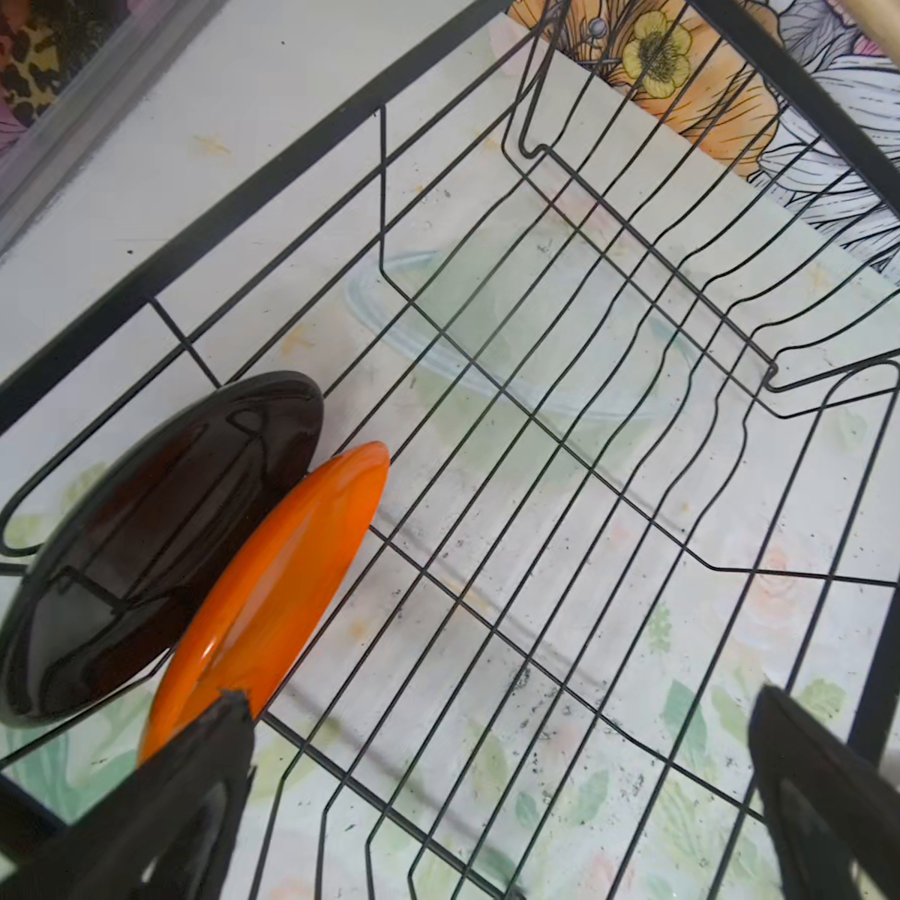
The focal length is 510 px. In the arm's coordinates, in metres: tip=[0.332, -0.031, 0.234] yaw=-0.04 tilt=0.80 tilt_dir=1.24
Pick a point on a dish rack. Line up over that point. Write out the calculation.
Dish rack: at (665, 404)
Spot straight below the gripper: (390, 638)
Offset right in the picture ≈ 0.195 m
Offset up in the picture ≈ 0.152 m
Picture right, in the arm's axes = (cos(yaw), sin(yaw)) = (cos(-0.04), sin(-0.04)) = (0.999, -0.040)
Picture up, in the arm's axes = (-sin(yaw), cos(yaw)) = (0.040, 0.999)
Move = offset right × picture right + offset up × picture up = 0.195 × (0.999, -0.040) + 0.152 × (0.040, 0.999) = (0.201, 0.144) m
Goal = tip + move = (0.332, -0.031) + (0.201, 0.144) = (0.533, 0.113) m
Length of the move = √(0.201² + 0.144²) = 0.247 m
Already lined up (within 0.02 m)? 0.247 ≥ 0.02, so no
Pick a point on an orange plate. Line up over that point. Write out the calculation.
Orange plate: at (295, 595)
Spot straight below the gripper: (390, 638)
Offset right in the picture ≈ -0.051 m
Offset up in the picture ≈ 0.022 m
Picture right, in the arm's axes = (cos(yaw), sin(yaw)) = (cos(-0.04), sin(-0.04)) = (0.999, -0.040)
Picture up, in the arm's axes = (-sin(yaw), cos(yaw)) = (0.040, 0.999)
Move = offset right × picture right + offset up × picture up = -0.051 × (0.999, -0.040) + 0.022 × (0.040, 0.999) = (-0.050, 0.024) m
Goal = tip + move = (0.332, -0.031) + (-0.050, 0.024) = (0.282, -0.007) m
Length of the move = √((-0.050)² + 0.024²) = 0.055 m
Already lined up (within 0.02 m)? 0.055 ≥ 0.02, so no
